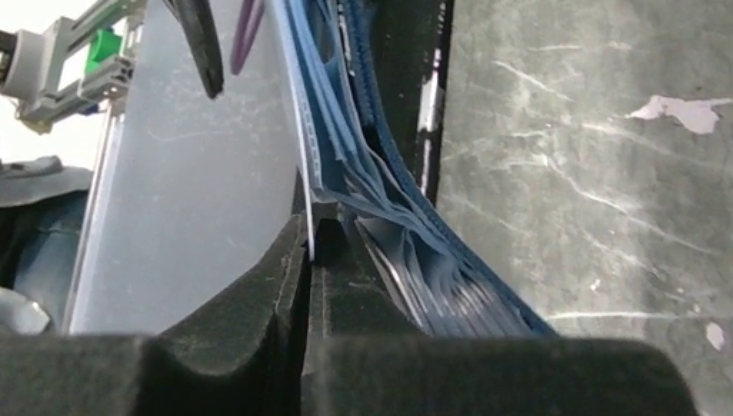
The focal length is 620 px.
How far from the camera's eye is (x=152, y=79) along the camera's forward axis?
2.224 feet

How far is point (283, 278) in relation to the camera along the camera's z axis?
0.340 feet

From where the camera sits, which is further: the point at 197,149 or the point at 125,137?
the point at 125,137

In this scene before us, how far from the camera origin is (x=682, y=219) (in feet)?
0.774

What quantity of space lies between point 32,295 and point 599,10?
0.968 meters

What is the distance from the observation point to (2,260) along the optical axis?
993mm

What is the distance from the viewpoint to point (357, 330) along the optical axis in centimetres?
8.2

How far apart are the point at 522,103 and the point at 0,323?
0.944 m

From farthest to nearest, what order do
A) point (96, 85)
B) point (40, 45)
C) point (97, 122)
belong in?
point (97, 122)
point (40, 45)
point (96, 85)

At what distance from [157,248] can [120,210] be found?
0.122 metres

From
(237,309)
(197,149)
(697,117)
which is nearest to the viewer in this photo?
(237,309)

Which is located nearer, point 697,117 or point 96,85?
point 697,117

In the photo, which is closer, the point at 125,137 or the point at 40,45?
the point at 125,137

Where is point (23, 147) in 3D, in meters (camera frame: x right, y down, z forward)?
(-0.645, -0.112, 1.127)

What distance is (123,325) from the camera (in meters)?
0.597

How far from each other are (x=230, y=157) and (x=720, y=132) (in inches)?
14.30

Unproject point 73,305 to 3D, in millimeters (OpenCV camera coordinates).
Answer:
(-345, 114, 725)

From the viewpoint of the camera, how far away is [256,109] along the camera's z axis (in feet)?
1.588

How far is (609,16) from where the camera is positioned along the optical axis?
272mm

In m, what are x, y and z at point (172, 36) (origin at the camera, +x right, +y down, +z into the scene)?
(-0.214, -0.188, 0.658)

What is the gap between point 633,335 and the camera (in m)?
0.243

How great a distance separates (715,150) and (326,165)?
0.537 feet

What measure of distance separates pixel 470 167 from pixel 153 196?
39.6 centimetres
